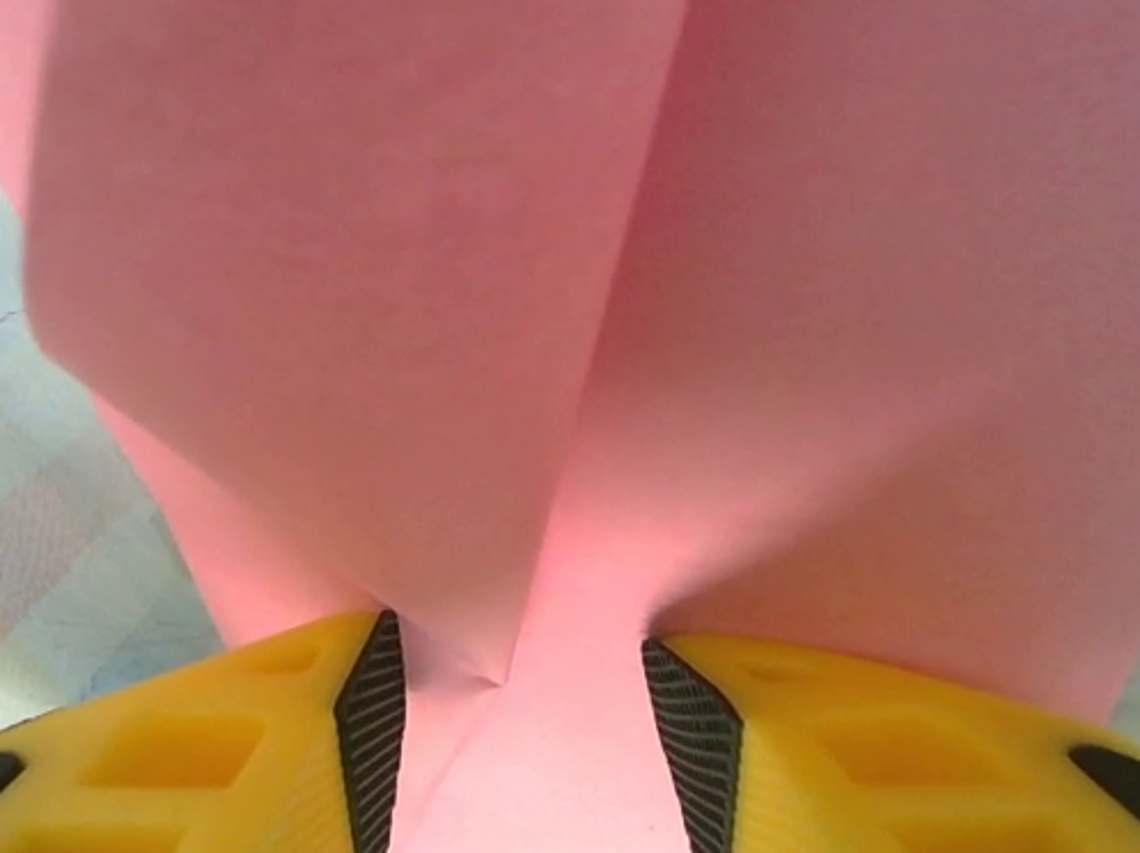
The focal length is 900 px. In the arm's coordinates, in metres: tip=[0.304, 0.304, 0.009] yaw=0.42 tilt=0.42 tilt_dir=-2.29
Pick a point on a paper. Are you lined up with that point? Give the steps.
Paper: pixel (489, 104)
Spot straight below the gripper: (542, 650)
Error right in the image ≈ -0.003 m
Error up in the image ≈ 0.060 m
Image right, in the arm's axes = (cos(yaw), sin(yaw)) = (cos(0.42), sin(0.42)) = (0.913, 0.408)
Image up, in the arm's axes = (-sin(yaw), cos(yaw)) = (-0.408, 0.913)
Move = error right · image right + error up · image up = -0.003 · (0.913, 0.408) + 0.060 · (-0.408, 0.913) = (-0.027, 0.054) m
Target = tip + move = (0.304, 0.304) + (-0.027, 0.054) = (0.277, 0.358) m
Distance to move = √((-0.027)² + 0.054²) = 0.060 m
Lined up (within 0.02 m)? 0.060 ≥ 0.02, so no
